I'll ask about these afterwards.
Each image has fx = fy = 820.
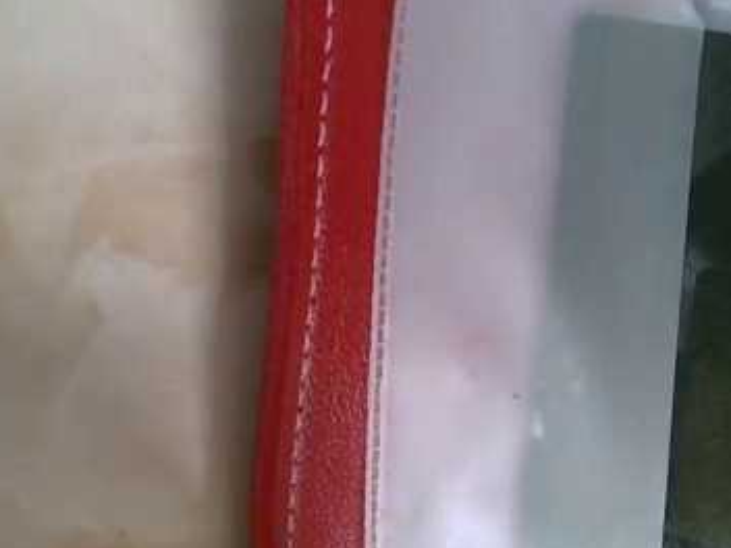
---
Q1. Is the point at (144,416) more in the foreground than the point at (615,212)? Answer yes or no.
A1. yes

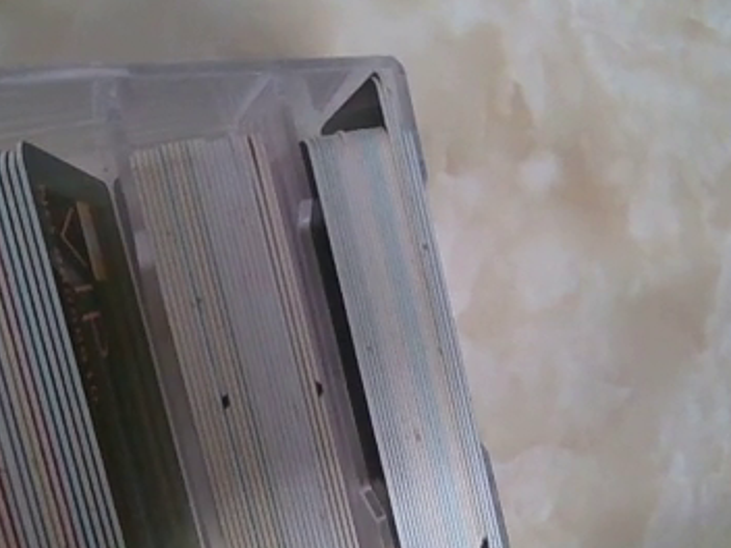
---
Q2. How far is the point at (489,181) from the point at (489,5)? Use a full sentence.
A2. The Euclidean distance from the point at (489,181) to the point at (489,5) measures 5.2 cm.

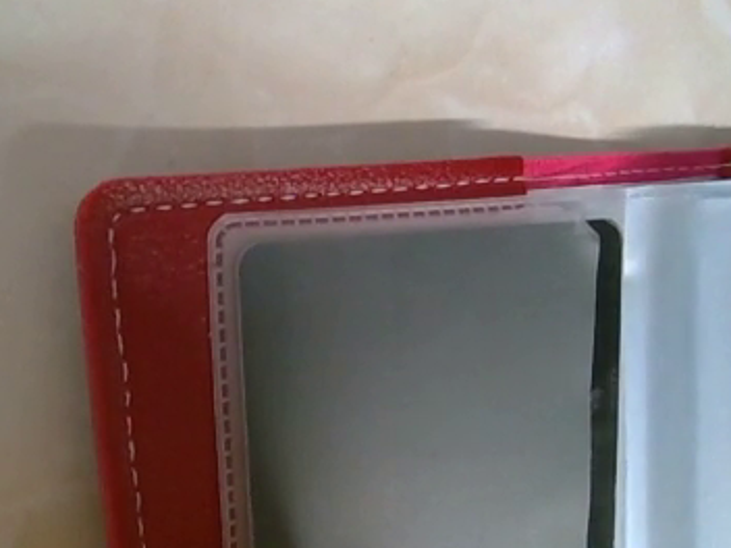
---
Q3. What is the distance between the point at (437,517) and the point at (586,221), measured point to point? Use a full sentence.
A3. The vector from the point at (437,517) to the point at (586,221) has a length of 4.4 cm.

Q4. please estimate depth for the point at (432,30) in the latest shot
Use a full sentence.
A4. The estimated depth of the point at (432,30) in the latest shot from the camera is 11.1 cm.

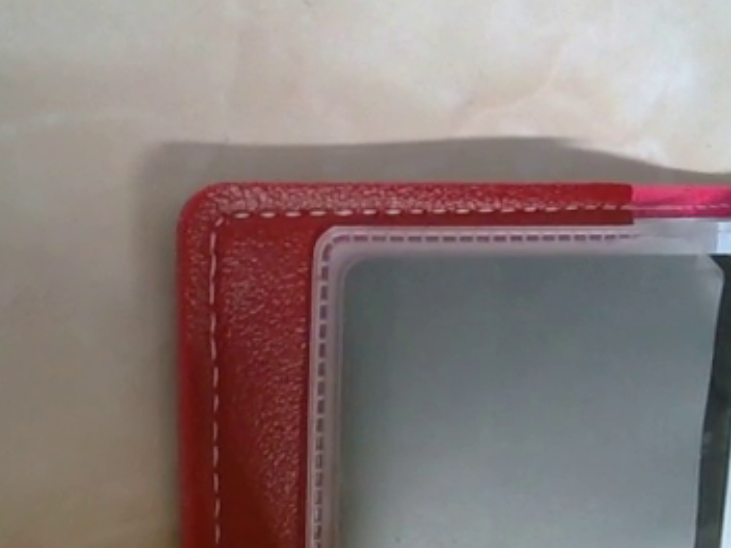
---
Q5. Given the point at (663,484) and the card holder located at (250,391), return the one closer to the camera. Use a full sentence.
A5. Depth-wise, of the point at (663,484) and the card holder located at (250,391), the nearer is the card holder located at (250,391).

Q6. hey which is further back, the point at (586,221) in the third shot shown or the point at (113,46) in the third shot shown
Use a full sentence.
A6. From the camera's viewpoint, the farther of the point at (586,221) in the third shot shown and the point at (113,46) in the third shot shown is the point at (586,221) in the third shot shown.

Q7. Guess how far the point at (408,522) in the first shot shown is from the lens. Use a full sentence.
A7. Looking through the camera, the point at (408,522) in the first shot shown is about 9.7 cm away.

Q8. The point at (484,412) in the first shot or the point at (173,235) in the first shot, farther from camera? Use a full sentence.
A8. Given the point at (484,412) in the first shot and the point at (173,235) in the first shot, the farther one from the lens is the point at (484,412) in the first shot.

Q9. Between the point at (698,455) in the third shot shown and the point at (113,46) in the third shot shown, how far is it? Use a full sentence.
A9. The vector from the point at (113,46) in the third shot shown to the point at (698,455) in the third shot shown has a length of 10.2 cm.

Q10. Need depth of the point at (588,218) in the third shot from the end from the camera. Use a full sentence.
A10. Looking through the camera, the point at (588,218) in the third shot from the end is about 26.3 cm away.

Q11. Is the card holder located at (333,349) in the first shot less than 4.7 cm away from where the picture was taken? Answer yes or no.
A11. no

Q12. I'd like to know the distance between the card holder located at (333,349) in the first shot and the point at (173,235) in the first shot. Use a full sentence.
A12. A straight line from the card holder located at (333,349) in the first shot to the point at (173,235) in the first shot would be 2.1 cm long.

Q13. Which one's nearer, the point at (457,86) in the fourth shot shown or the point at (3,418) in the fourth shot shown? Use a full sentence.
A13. Between the point at (457,86) in the fourth shot shown and the point at (3,418) in the fourth shot shown, the one that comes first in depth is the point at (3,418) in the fourth shot shown.

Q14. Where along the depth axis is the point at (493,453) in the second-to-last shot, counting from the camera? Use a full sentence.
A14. From where the picture was taken, the point at (493,453) in the second-to-last shot is about 10.8 cm away.

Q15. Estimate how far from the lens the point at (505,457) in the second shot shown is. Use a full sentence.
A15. The range from the camera to the point at (505,457) in the second shot shown is 23.2 cm.

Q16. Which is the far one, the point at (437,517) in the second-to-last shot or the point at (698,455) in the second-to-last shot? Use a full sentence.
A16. From the camera's viewpoint, the farther of the point at (437,517) in the second-to-last shot and the point at (698,455) in the second-to-last shot is the point at (698,455) in the second-to-last shot.

